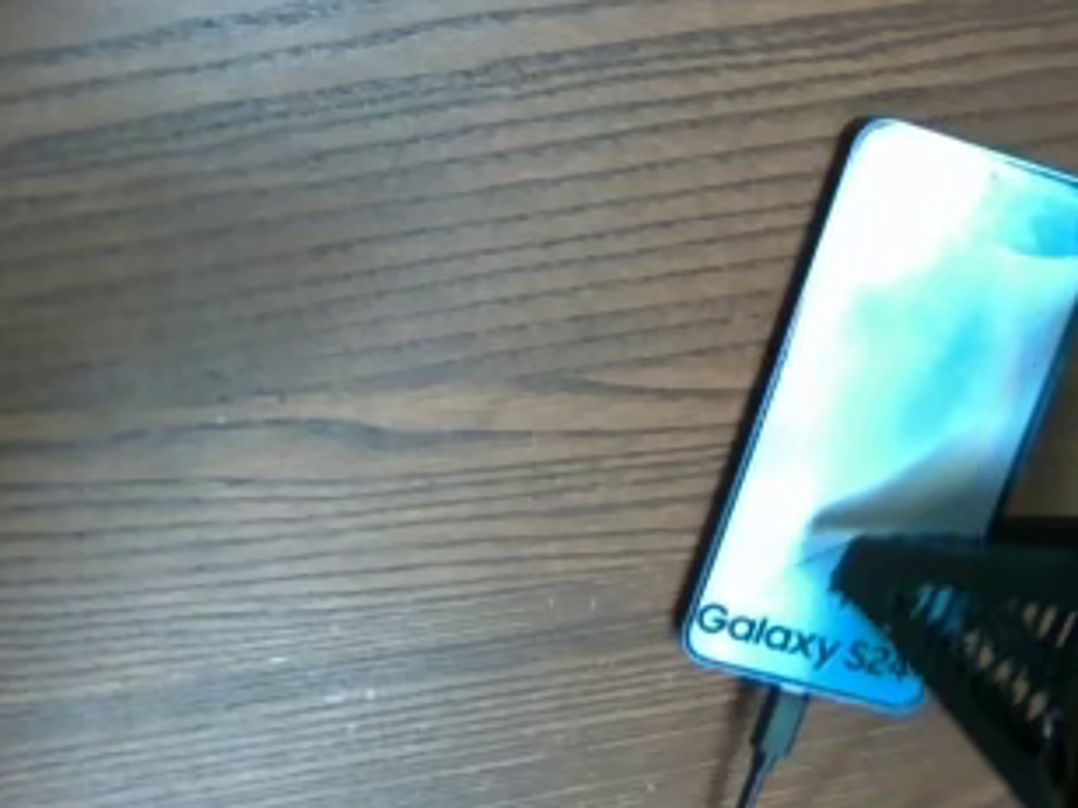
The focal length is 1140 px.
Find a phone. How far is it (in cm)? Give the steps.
Position in the image: (964, 239)
Opposite edges: (801, 689), (993, 152)
Size in the image = √((993 − 801)² + (689 − 152)²) = 570 px
Real size ≈ 16.2 cm
Depth = focal length × real size ÷ size in the image = 1140 × 16.2 ÷ 570 = 32.4 cm
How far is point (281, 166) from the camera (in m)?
0.253
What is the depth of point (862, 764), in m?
0.370
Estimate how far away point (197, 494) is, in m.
0.267
